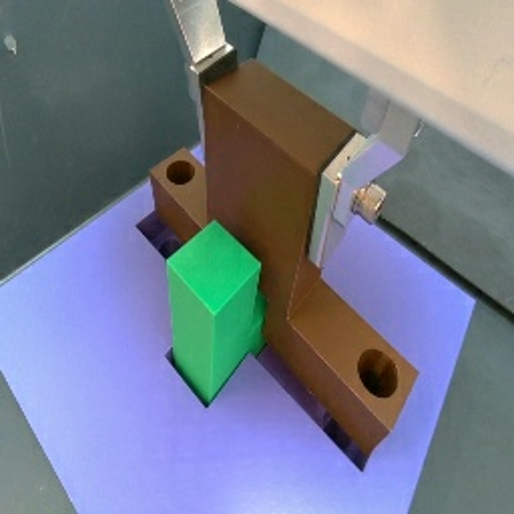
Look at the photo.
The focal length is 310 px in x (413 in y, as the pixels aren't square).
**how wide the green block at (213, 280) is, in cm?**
Approximately 4.0 cm.

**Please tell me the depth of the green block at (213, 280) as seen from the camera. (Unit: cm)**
That's 13.6 cm.

